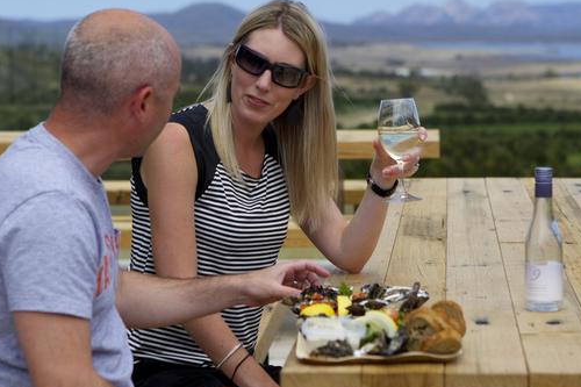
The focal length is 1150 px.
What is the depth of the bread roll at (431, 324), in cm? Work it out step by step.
Endpoints: (404, 327), (466, 327)
Physical span ≈ 9.7 cm
Apparent span = 466 - 404 = 62 px
Depth = focal length * physical span / apparent span = 1150 * 9.7 / 62 = 179.9 cm
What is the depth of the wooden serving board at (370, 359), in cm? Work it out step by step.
Endpoints: (294, 347), (454, 360)
Physical span ≈ 24.7 cm
Apparent span = sqrt((454 - 294)^2 + (360 - 347)^2) = 161 px
Depth = focal length * physical span / apparent span = 1150 * 24.7 / 161 = 176.4 cm
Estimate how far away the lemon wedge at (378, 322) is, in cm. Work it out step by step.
Endpoints: (359, 317), (398, 329)
Physical span ≈ 6.5 cm
Apparent span = sqrt((398 - 359)^2 + (329 - 317)^2) = 41 px
Depth = focal length * physical span / apparent span = 1150 * 6.5 / 41 = 182.3 cm
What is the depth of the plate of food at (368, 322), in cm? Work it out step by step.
Endpoints: (299, 324), (465, 321)
Physical span ≈ 26.1 cm
Apparent span = sqrt((465 - 299)^2 + (324 - 321)^2) = 166 px
Depth = focal length * physical span / apparent span = 1150 * 26.1 / 166 = 180.8 cm
